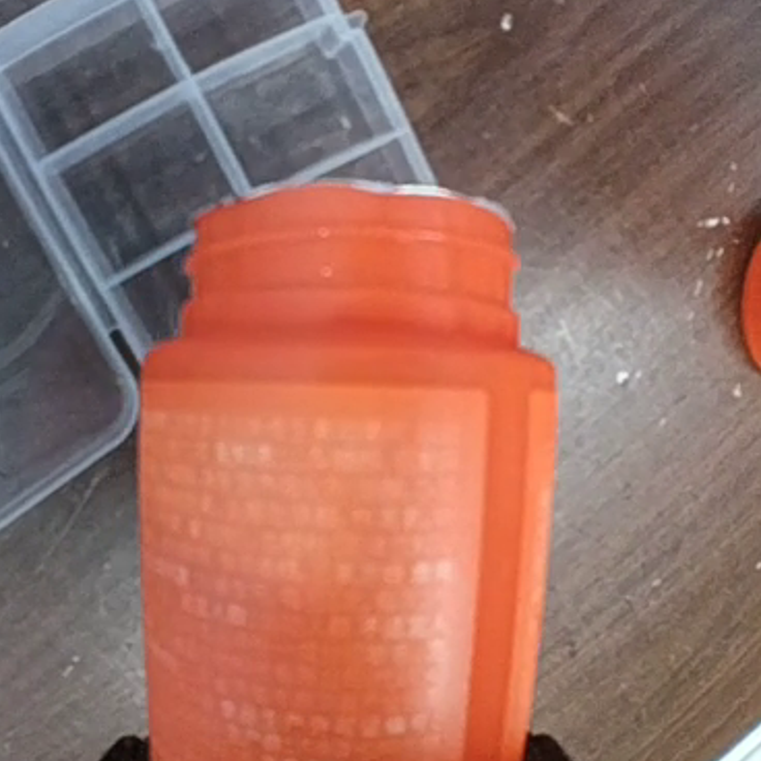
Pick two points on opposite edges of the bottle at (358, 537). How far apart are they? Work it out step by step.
Physical size ≈ 4.6 cm
Edges: (141, 537), (549, 537)
Size in the image = 549 − 141 = 408 px
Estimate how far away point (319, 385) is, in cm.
6.5
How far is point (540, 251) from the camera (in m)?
0.152
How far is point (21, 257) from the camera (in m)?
0.130
